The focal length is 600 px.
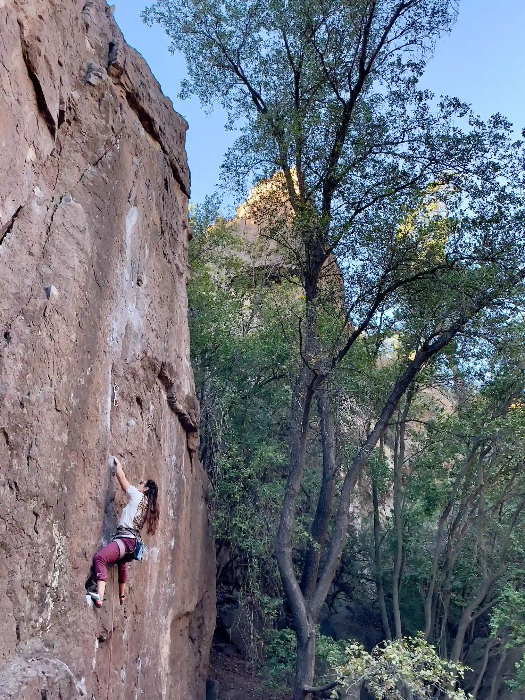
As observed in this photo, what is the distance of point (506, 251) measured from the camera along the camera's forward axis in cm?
1042

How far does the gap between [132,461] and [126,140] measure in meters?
4.06

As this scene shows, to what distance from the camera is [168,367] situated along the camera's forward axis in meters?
8.54

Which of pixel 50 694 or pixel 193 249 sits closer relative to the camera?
pixel 50 694

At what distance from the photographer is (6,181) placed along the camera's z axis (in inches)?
206

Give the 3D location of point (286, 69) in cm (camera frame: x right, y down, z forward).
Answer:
(51, -604, 1300)

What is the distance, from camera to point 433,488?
12602mm

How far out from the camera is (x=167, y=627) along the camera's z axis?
26.8ft

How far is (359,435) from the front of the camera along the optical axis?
10.8m

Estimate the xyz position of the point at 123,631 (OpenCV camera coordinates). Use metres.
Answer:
(-1.56, 3.14, 6.73)

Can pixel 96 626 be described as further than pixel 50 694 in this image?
Yes

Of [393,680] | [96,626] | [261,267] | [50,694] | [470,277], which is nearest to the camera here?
[50,694]

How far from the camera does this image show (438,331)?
10453 millimetres

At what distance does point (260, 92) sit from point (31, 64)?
861 cm

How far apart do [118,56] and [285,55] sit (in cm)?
596

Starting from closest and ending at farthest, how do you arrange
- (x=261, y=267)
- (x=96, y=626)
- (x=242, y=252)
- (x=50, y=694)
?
(x=50, y=694), (x=96, y=626), (x=261, y=267), (x=242, y=252)

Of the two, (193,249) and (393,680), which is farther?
(193,249)

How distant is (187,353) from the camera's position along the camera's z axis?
957cm

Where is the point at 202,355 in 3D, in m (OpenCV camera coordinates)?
(-1.29, 0.12, 13.02)

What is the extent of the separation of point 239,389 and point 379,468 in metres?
3.66

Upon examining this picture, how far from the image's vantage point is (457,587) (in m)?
13.0

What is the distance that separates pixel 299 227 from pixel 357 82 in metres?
2.92

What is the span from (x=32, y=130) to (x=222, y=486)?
7.08 m
